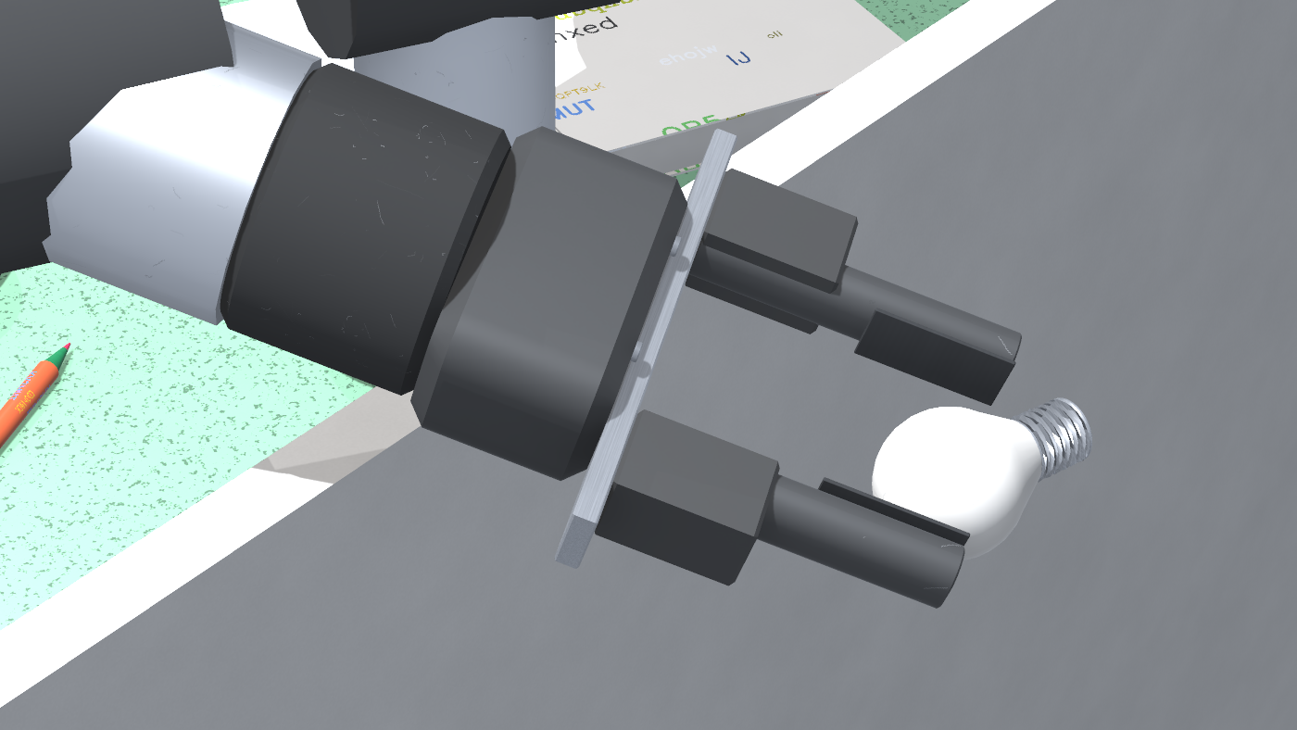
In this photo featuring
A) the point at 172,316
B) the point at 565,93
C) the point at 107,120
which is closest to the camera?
the point at 107,120

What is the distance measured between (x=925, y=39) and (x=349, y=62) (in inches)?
13.49

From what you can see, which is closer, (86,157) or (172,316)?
(86,157)

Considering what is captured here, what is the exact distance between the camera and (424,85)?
1007 mm

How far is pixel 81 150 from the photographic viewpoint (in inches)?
27.52

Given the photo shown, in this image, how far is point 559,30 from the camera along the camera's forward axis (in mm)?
1220

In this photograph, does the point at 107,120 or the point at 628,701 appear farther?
the point at 628,701

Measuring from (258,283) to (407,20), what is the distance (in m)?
0.28

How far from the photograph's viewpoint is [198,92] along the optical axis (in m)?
0.70

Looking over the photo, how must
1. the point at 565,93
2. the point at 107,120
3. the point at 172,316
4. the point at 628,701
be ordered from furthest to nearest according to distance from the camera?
the point at 565,93, the point at 172,316, the point at 628,701, the point at 107,120

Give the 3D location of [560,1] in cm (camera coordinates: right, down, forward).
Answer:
(-2.9, -11.7, 100.0)

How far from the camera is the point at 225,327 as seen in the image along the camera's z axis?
1086 mm

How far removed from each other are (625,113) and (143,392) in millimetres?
225

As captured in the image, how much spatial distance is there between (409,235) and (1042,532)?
460 mm

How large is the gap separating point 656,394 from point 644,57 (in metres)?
0.37

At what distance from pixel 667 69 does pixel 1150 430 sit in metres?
0.23

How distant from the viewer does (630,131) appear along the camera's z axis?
1.16 metres

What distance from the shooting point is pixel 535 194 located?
726mm

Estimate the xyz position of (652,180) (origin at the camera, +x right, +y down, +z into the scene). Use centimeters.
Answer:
(0.1, -4.4, 73.8)

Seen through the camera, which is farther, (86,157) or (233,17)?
(233,17)

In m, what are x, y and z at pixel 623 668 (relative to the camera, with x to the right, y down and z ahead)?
(-0.007, 0.088, 0.904)

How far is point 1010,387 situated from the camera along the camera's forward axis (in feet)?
3.41

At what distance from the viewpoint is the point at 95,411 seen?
1.04 metres
